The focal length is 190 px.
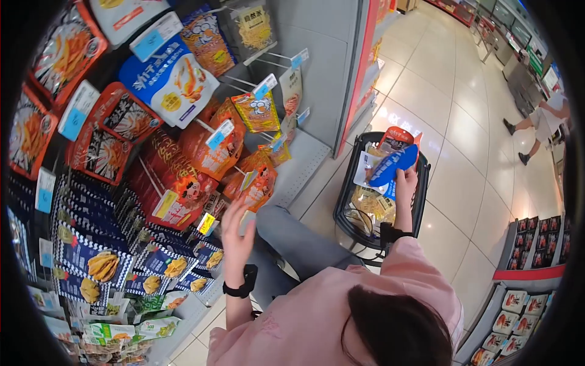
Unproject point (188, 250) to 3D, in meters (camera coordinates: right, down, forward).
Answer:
(-0.389, 0.273, 0.588)

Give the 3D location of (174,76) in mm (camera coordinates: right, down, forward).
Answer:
(-285, -246, 337)

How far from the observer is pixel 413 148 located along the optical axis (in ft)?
1.365

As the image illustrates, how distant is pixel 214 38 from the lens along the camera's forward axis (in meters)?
0.373

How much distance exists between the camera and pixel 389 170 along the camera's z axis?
0.451 m

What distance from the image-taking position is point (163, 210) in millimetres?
384

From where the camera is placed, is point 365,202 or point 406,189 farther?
point 365,202

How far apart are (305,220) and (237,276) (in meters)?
0.759

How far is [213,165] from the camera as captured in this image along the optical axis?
589 millimetres

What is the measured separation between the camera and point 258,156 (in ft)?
2.663

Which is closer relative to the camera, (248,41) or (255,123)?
(248,41)

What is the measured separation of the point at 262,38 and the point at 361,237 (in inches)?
30.15

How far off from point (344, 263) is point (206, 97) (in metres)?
0.624

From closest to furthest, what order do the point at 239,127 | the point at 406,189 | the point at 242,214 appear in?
1. the point at 242,214
2. the point at 406,189
3. the point at 239,127

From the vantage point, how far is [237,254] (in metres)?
0.333

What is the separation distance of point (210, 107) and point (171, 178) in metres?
0.293

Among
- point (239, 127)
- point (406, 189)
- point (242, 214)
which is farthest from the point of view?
point (239, 127)

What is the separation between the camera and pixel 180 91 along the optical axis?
0.368 m

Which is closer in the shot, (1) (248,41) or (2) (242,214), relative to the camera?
(2) (242,214)

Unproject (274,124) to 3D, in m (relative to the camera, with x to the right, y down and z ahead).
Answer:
(-0.072, -0.214, 0.726)

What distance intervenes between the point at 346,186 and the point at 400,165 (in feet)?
0.944

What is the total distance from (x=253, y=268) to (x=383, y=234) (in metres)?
0.340

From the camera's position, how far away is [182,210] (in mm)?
557
